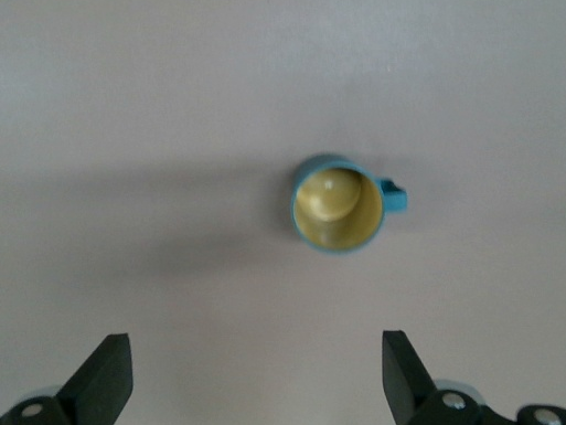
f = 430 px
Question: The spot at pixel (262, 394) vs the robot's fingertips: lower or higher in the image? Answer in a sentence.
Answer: The spot at pixel (262, 394) is lower in the image.

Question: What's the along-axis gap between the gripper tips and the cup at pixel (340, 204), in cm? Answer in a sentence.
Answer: Moving straight along its axis, the tool tip reaches the level of the cup at pixel (340, 204) after 29.5 cm.

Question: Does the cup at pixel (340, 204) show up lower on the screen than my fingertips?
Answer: No.

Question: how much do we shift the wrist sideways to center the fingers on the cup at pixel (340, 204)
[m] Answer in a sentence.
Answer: The lateral offset of the cup at pixel (340, 204) from the gripper fingertips is 0.073 m to the right.

